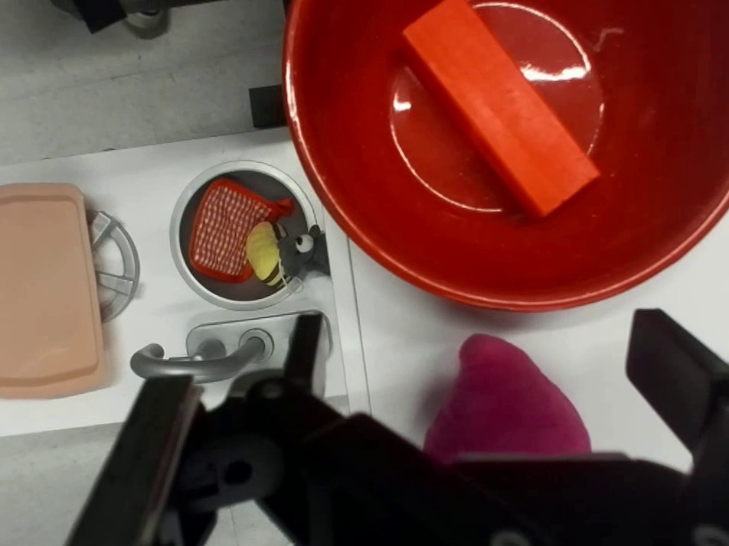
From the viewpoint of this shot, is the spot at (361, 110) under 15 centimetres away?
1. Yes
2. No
2
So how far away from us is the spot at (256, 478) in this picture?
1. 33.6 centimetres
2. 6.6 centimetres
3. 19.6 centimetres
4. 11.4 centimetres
4
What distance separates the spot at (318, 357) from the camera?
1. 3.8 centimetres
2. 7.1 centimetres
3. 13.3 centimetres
3
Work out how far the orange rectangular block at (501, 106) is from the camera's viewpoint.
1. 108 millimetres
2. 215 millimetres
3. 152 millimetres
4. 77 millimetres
2
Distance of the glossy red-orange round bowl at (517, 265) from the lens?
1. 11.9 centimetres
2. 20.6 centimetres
2
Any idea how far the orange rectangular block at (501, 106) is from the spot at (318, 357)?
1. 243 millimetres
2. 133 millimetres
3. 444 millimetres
2
